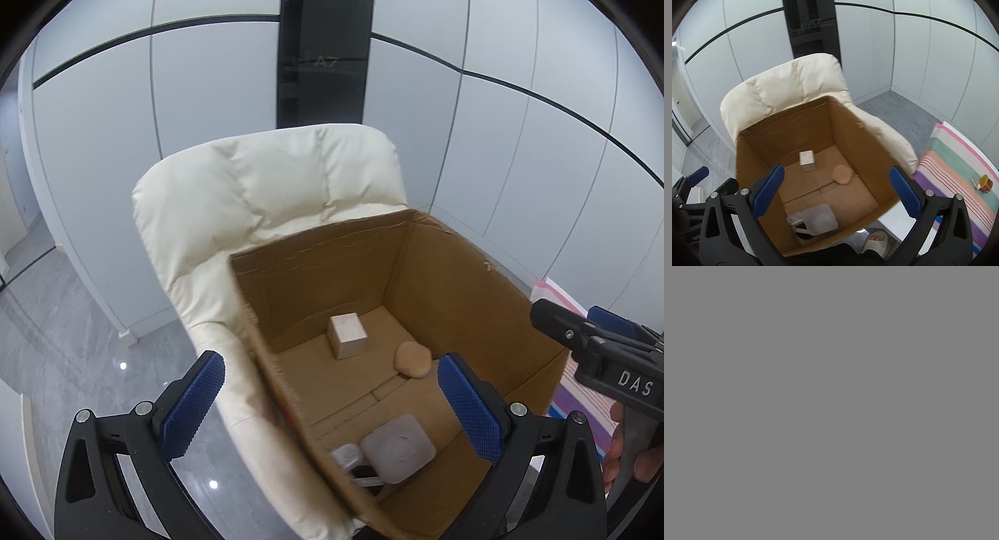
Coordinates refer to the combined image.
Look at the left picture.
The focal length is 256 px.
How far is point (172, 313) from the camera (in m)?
0.894
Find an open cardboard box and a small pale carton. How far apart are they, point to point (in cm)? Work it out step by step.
Open cardboard box: pixel (448, 274), depth ~ 33.9 cm
Small pale carton: pixel (347, 335), depth ~ 37.8 cm
Difference in the image plane ~ 17.0 cm
Depth difference = 37.8 - 33.9 = 3.9 cm
Total distance = sqrt(difference in the image plane**2 + depth difference**2) = sqrt(17.0**2 + 3.9**2) = 17.4 cm
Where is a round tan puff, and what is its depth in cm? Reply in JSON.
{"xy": [411, 360], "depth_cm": 38.9}
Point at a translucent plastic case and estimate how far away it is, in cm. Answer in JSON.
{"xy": [399, 447], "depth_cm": 28.8}
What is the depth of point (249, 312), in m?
0.194
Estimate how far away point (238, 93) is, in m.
0.561
